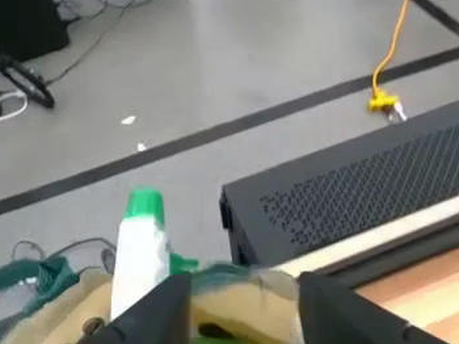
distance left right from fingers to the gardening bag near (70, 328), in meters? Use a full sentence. To be in line with the gardening bag near (70, 328), the fingertips should slide 0.065 meters to the left.
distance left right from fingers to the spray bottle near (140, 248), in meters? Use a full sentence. To be in line with the spray bottle near (140, 248), the fingertips should slide 0.035 meters to the left.
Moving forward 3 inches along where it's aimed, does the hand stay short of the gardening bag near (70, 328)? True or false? false
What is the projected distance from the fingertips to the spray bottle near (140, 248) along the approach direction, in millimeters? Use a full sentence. The forward offset of the spray bottle near (140, 248) from the gripper's fingertips along the gripper's pointing direction is 46 millimeters.
